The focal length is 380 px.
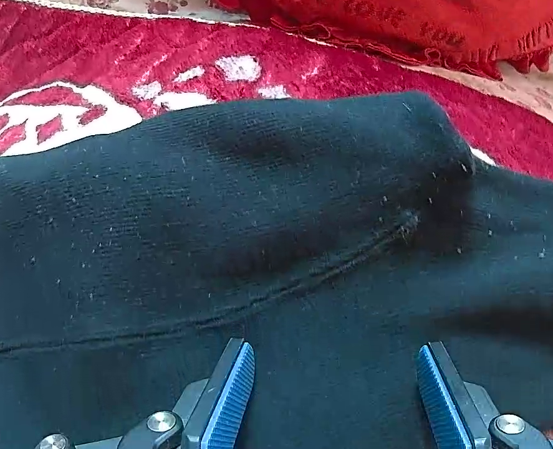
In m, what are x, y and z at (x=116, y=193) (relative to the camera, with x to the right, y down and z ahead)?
(-0.058, -0.012, 0.131)

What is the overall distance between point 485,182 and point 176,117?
0.134 metres

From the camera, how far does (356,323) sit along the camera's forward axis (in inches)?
5.15

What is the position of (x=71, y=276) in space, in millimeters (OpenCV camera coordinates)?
(-74, 17, 123)

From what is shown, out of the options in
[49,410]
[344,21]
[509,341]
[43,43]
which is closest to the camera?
[49,410]

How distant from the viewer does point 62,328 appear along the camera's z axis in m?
0.118

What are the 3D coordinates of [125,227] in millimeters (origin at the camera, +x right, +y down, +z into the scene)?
(-53, 0, 128)

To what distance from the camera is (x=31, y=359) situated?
112mm

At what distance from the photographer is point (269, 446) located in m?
0.108

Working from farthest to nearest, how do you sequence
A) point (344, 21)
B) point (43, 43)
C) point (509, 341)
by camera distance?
1. point (344, 21)
2. point (43, 43)
3. point (509, 341)

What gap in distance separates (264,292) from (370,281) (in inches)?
1.54

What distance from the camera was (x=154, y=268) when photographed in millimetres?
128

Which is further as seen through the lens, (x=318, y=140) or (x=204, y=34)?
(x=204, y=34)

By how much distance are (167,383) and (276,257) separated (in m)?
0.058

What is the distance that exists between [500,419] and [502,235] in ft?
0.329

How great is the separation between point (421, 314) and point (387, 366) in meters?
0.024

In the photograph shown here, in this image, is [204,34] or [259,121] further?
[204,34]

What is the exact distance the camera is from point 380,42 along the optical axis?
1.023 ft

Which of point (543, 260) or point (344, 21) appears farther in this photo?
point (344, 21)

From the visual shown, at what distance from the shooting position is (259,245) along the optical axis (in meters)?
0.133

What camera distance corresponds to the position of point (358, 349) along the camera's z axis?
0.126m

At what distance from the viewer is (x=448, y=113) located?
228 millimetres

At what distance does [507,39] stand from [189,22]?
0.943 ft
